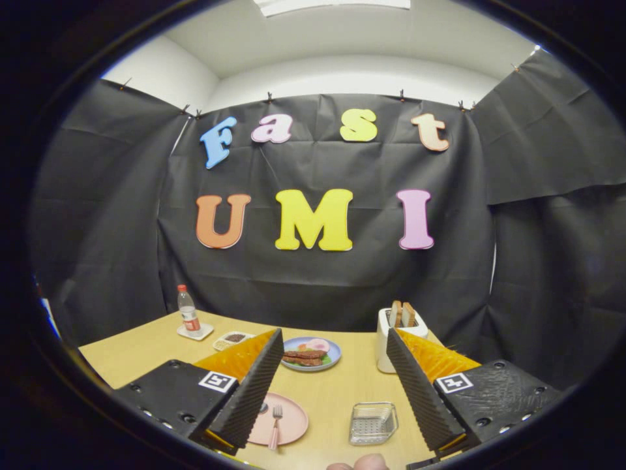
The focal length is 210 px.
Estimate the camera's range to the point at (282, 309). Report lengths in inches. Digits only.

35.2

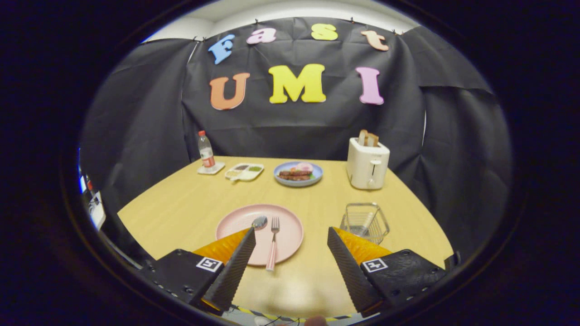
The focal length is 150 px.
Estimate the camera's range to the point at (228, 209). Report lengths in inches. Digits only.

15.0

